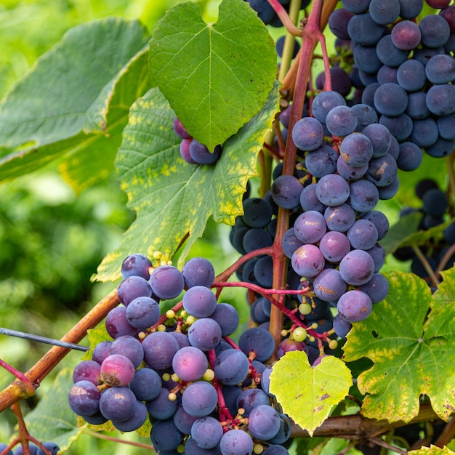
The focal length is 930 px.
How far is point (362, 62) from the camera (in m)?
0.454
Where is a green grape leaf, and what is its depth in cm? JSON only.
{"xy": [179, 182], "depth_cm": 46.6}
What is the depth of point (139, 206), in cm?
47.5
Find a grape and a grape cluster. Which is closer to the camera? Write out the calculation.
Grape: pixel (159, 349), depth: about 37.1 cm
Grape cluster: pixel (429, 220), depth: about 57.3 cm
Compare the depths: 37.1 < 57.3
Closer to the camera: grape
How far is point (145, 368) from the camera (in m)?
0.372
